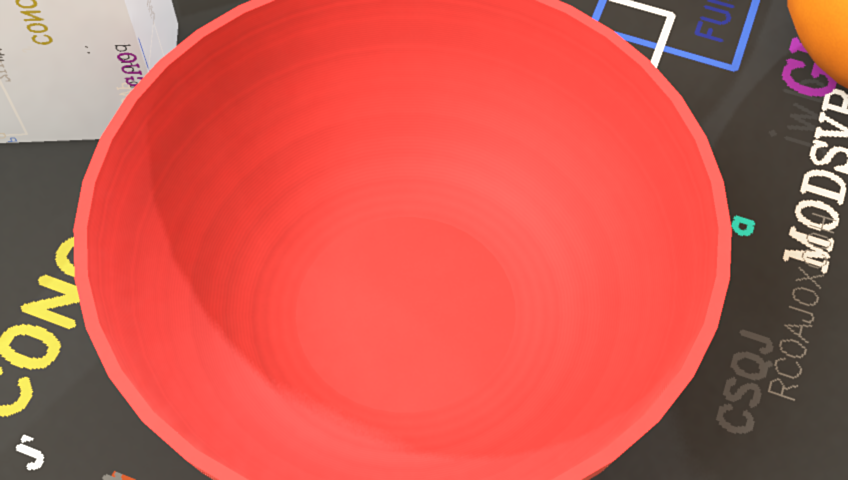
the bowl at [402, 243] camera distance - 32 cm
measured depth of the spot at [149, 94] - 28 cm
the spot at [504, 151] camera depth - 32 cm
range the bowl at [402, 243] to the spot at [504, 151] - 4 cm
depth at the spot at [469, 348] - 30 cm
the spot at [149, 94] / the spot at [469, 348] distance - 11 cm
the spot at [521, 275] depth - 31 cm
